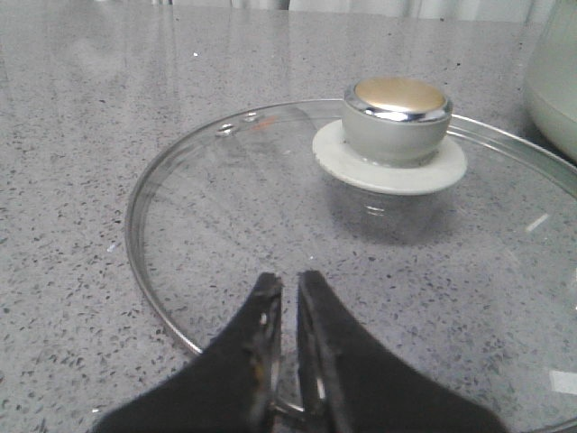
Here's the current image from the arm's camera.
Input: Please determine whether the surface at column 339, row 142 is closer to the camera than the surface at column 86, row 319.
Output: Nope
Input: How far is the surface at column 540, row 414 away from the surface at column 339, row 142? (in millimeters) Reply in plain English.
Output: My estimate is 128 millimetres.
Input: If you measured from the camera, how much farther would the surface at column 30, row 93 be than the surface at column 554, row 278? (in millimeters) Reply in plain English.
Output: Something like 130 millimetres.
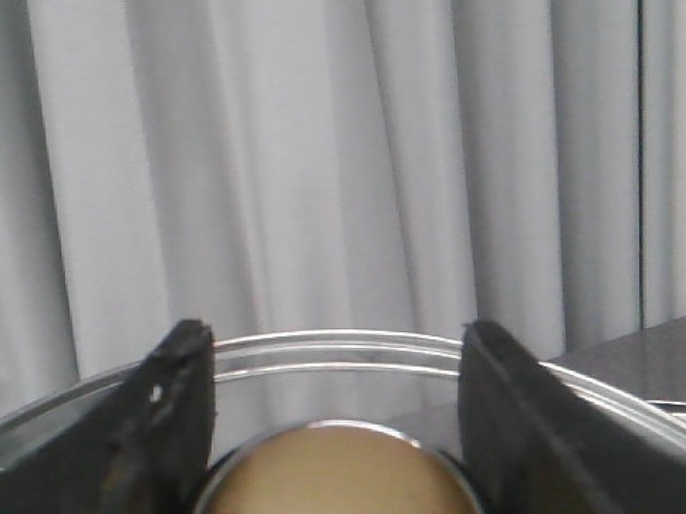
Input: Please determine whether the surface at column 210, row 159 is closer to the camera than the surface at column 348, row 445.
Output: Nope
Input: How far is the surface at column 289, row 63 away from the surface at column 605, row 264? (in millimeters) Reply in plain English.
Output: My estimate is 450 millimetres.
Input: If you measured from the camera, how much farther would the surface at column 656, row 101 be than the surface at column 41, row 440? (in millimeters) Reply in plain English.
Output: Something like 709 millimetres.
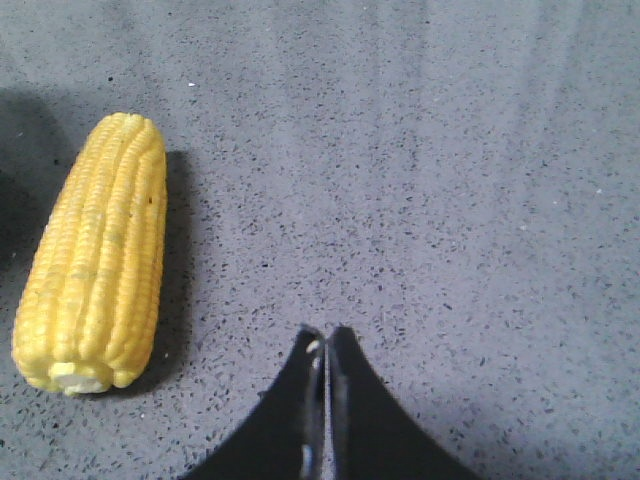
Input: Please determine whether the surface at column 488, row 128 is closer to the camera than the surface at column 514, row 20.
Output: Yep
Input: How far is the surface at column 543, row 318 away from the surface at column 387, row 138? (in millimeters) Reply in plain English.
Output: My estimate is 143 millimetres.
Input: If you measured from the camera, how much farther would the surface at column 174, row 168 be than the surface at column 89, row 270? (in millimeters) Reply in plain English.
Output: Something like 111 millimetres.
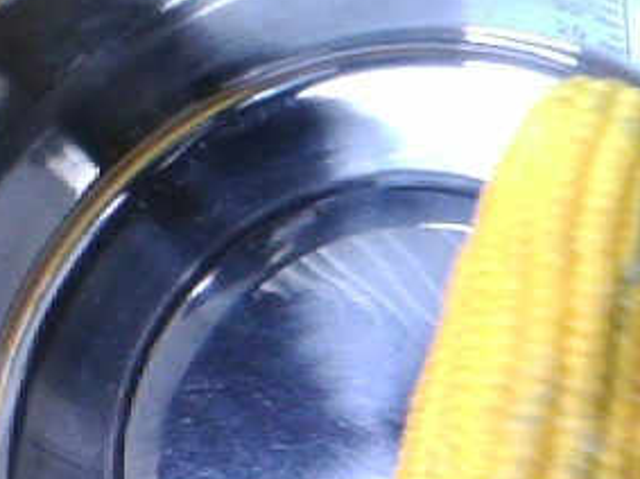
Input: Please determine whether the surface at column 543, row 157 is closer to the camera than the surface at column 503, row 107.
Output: Yep
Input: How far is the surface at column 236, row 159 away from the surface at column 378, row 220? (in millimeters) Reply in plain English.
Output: My estimate is 38 millimetres.
